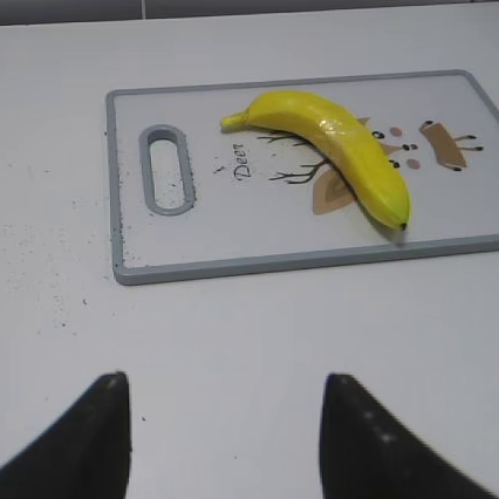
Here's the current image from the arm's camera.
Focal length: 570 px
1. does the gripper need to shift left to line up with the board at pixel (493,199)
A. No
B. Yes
A.
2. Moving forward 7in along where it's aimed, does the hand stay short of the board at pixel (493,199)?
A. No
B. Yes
B.
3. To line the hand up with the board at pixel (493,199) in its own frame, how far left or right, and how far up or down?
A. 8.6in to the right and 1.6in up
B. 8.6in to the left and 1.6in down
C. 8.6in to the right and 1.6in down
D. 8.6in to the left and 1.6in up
C.
